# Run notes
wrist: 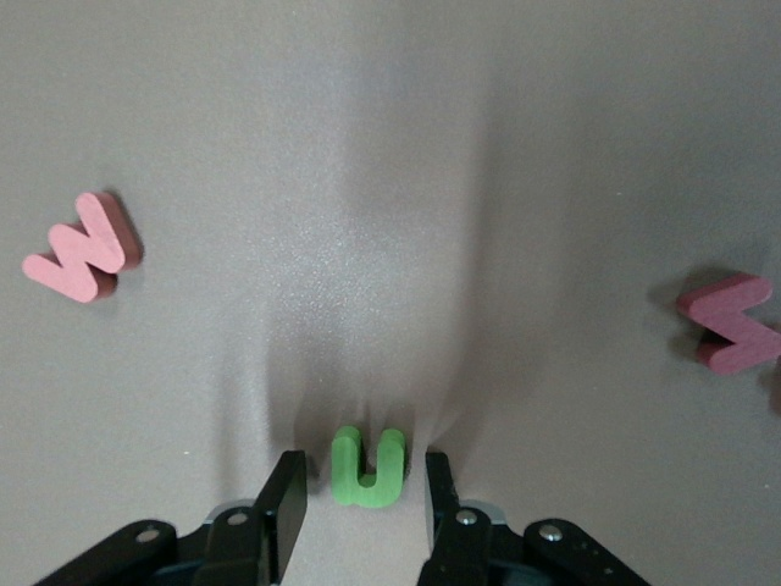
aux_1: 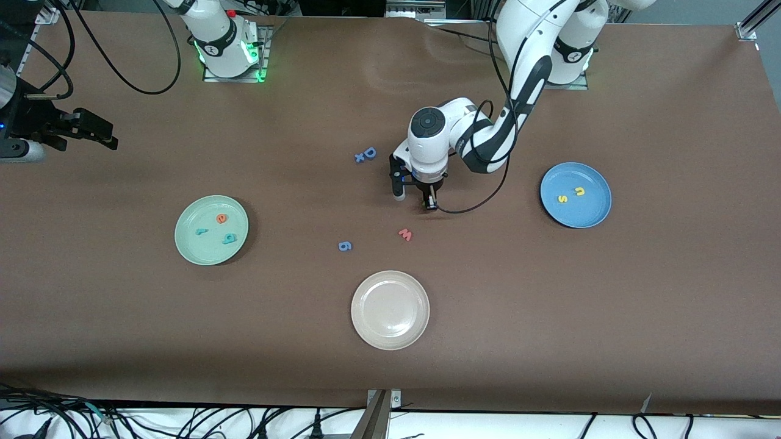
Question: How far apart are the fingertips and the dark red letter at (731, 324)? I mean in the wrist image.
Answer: Around 12.3 cm.

